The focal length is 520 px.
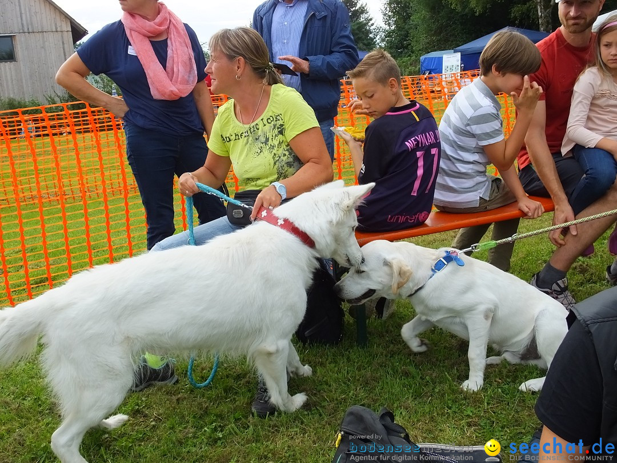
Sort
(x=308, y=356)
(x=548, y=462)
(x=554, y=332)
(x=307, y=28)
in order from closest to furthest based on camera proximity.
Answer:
(x=548, y=462) → (x=554, y=332) → (x=308, y=356) → (x=307, y=28)

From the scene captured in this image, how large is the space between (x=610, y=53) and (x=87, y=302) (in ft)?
12.3

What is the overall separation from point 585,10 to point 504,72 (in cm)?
83

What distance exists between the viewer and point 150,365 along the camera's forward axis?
3.34 metres

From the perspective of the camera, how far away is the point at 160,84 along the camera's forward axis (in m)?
3.95

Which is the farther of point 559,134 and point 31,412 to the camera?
point 559,134

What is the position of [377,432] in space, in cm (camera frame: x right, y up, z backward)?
(28, -81, -209)

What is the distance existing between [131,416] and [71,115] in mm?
5057

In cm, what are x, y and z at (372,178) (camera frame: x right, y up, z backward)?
(44, 37, -362)

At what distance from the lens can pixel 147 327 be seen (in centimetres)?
247

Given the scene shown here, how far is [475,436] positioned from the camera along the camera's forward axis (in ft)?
9.04

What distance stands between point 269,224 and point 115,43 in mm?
2195

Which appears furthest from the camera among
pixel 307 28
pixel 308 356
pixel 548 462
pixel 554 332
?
pixel 307 28

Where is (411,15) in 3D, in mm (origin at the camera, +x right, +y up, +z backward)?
(9146, 19178, -46188)

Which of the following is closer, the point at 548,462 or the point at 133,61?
the point at 548,462

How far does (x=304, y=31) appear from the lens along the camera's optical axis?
4.35 metres

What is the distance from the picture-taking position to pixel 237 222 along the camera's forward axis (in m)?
3.37

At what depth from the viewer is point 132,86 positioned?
405 cm

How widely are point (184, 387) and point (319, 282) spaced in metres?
1.14

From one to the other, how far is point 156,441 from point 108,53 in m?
2.85

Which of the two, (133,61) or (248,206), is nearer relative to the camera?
(248,206)

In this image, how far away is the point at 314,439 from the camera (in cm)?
281

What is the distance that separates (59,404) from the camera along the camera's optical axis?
269 cm
